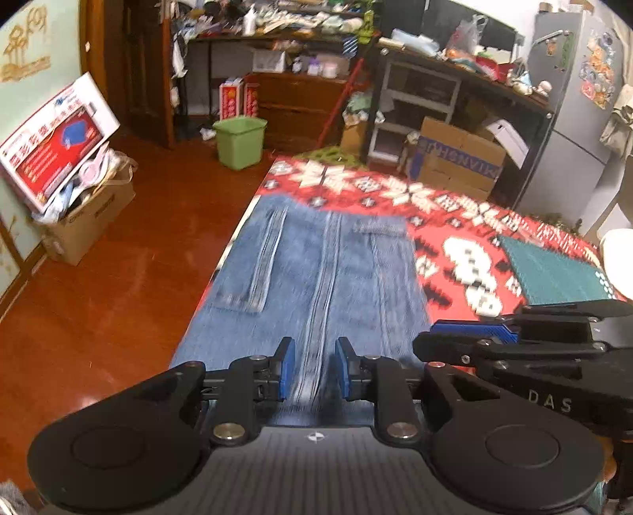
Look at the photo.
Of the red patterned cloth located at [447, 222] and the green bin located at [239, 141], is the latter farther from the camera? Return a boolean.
true
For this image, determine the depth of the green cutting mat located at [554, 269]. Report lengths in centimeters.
34.7 centimeters
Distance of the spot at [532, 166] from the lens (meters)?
1.211 meters
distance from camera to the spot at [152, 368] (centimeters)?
68.2 centimeters
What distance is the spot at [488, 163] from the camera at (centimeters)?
127.4 centimeters
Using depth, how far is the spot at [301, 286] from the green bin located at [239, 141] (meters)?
1.313 meters
